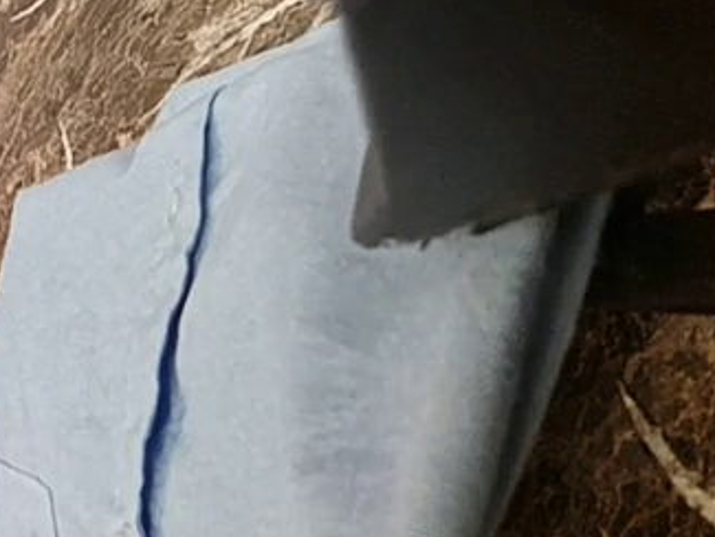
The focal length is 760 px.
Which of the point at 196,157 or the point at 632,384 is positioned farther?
the point at 196,157

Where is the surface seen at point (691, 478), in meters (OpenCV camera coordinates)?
(0.067, 0.043, 0.138)

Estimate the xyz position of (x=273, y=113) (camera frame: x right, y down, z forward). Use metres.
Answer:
(-0.021, -0.038, 0.183)

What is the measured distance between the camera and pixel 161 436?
187 millimetres

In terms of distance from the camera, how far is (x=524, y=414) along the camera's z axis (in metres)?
0.12

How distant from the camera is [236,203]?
0.18 m

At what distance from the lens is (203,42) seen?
0.26 m

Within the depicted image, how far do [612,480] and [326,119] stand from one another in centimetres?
10.1

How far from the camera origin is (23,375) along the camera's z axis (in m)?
0.24

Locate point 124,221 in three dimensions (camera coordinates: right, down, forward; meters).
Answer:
(-0.070, -0.014, 0.219)

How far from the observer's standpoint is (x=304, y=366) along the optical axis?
152mm

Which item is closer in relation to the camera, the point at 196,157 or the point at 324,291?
the point at 324,291

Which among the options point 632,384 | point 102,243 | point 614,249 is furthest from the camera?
point 102,243

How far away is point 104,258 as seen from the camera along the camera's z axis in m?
0.22

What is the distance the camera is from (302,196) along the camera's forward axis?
0.17 m

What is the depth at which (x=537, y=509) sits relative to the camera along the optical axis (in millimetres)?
155

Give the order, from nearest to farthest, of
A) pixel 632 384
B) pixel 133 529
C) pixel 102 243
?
pixel 632 384 → pixel 133 529 → pixel 102 243

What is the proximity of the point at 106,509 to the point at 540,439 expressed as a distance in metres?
0.12

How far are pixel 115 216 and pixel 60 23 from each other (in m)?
0.18

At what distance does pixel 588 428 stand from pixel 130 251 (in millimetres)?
134

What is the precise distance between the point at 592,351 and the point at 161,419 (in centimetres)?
10.8

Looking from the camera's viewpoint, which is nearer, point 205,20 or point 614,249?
point 614,249
